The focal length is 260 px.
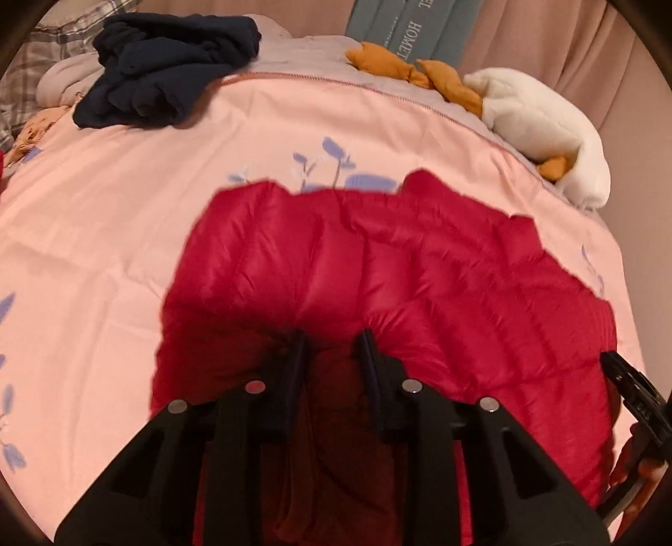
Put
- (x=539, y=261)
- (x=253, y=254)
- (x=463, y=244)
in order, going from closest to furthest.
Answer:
(x=253, y=254) < (x=463, y=244) < (x=539, y=261)

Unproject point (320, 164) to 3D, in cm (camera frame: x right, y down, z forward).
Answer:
(-1.4, -11.4, 25.4)

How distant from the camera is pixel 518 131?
0.39m

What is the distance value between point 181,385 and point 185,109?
0.31 meters

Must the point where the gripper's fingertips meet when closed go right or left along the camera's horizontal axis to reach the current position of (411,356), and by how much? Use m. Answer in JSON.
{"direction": "right", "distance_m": 0.040}

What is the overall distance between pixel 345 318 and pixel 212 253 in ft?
0.23

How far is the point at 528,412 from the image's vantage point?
11.6cm

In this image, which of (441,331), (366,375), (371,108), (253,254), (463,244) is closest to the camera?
(366,375)

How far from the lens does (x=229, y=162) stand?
22.3 cm

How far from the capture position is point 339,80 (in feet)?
0.93

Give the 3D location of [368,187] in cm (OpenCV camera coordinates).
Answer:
(3.5, -8.5, 24.8)

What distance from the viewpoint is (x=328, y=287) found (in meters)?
0.13

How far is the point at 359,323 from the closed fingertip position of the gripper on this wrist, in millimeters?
17

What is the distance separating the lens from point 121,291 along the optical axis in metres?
0.12

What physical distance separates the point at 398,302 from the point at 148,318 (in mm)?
148

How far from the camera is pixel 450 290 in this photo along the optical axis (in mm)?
160

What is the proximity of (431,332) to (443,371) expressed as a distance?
0.02 metres

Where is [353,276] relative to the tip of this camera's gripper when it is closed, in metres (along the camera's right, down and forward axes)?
(0.011, -0.033, 0.009)

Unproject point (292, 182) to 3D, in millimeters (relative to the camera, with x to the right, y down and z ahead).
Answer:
(-38, -83, 224)

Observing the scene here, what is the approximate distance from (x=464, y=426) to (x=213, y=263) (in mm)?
115

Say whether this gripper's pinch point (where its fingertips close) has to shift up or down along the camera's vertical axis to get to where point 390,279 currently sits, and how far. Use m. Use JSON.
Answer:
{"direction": "up", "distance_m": 0.031}

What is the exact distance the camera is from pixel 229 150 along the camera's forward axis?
235 mm

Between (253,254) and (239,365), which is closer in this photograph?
(239,365)

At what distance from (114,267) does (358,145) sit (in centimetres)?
29.5

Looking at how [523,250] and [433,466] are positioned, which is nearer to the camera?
[433,466]

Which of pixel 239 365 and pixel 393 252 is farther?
pixel 393 252

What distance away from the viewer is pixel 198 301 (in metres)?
0.10
